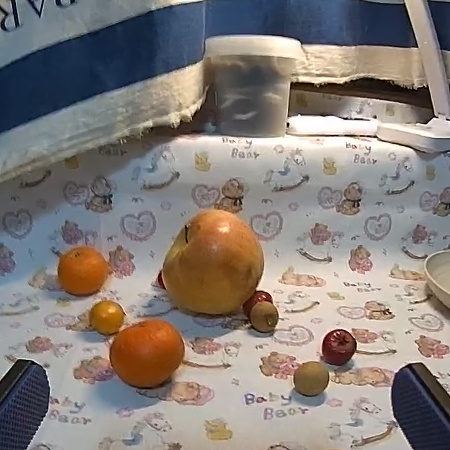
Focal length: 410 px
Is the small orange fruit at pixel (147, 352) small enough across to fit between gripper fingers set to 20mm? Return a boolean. false
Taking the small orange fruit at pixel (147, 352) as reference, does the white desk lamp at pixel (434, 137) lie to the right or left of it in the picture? right
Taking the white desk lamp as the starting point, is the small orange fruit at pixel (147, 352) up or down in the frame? down
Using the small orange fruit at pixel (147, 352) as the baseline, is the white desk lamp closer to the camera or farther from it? farther
